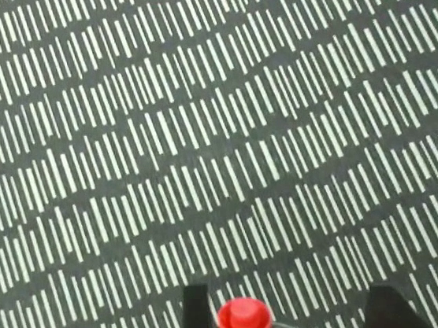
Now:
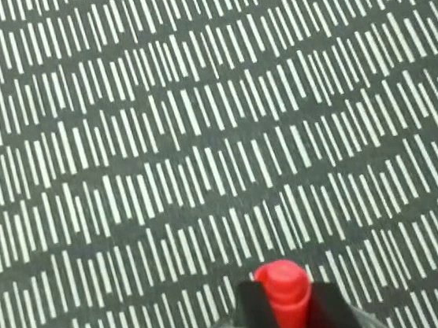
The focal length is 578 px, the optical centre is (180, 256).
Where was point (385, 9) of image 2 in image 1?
[346, 20]
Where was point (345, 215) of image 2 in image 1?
[312, 224]
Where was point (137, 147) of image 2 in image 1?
[120, 169]
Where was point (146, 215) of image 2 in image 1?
[131, 233]
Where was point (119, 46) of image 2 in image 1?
[98, 72]
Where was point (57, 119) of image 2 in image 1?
[46, 147]
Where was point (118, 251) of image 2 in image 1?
[108, 267]
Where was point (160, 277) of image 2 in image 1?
[146, 289]
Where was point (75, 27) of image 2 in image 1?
[56, 56]
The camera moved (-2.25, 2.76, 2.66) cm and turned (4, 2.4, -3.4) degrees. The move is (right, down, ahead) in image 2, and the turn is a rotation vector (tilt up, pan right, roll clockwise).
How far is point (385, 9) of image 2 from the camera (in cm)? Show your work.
Same point in image 1: (346, 20)
Lens distortion: small
Without the rotation = (346, 20) rotated by (-4, -2.4, 3.4) degrees = (328, 77)
Disparity in y = 77 - 9 = 68 px
Pixels from centre = 77 - 256 = -179 px
Depth = (focal length × move down - pixels from centre × move ahead) / disparity = (578 × 2.76 - (-179) × 2.66) / 68 = (1595.28 - (-476.14)) / 68 = 2071.42 / 68 = 30.5 cm
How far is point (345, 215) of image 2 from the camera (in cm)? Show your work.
Same point in image 1: (312, 224)
Lens distortion: small
Without the rotation = (312, 224) rotated by (-4, -2.4, 3.4) degrees = (287, 272)
Disparity in x = 287 - 345 = -58 px
Pixels from centre = 287 - 180 = 107 px
Depth = (focal length × move right - pixels from centre × move ahead) / disparity = (578 × (-2.25) - 107 × 2.66) / (-58) = (-1300.5 - 284.62) / (-58) = -1585.12 / (-58) = 27.3 cm
